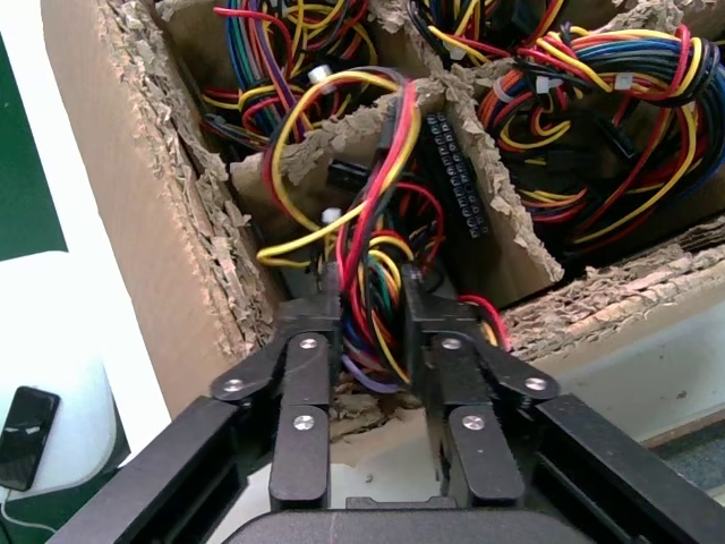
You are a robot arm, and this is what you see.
In this image, the depth of point <663, 341> is roughly 43.0 cm.
When point <682, 328> and point <640, 296> are compared by distance to the camera, the closer is point <640, 296>.
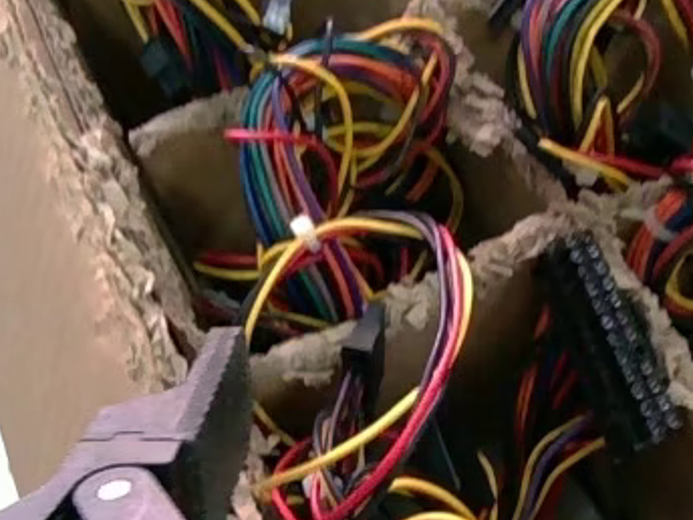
In this image, the depth of point <154, 89> is roughly 29.7 cm.
When point <150, 383> and point <661, 291> are compared by distance to the camera, the closer is point <150, 383>.
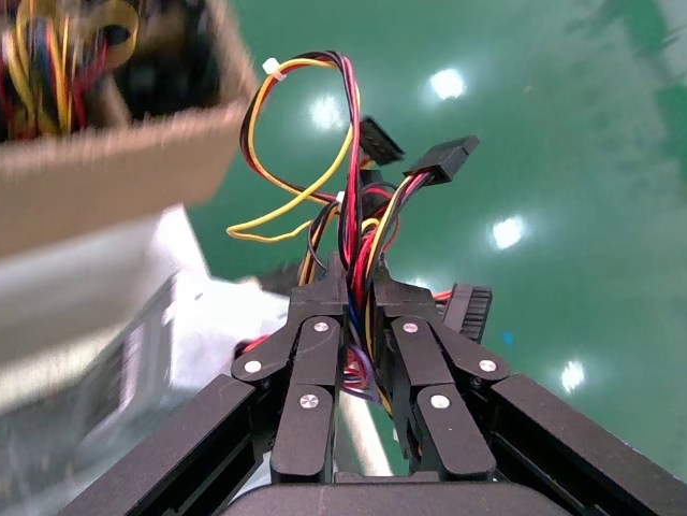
In this image, the depth of point <201, 272> is roughly 61.1 cm.
When point <171, 447> and point <27, 330> are compared by distance to the camera, the closer is point <171, 447>.
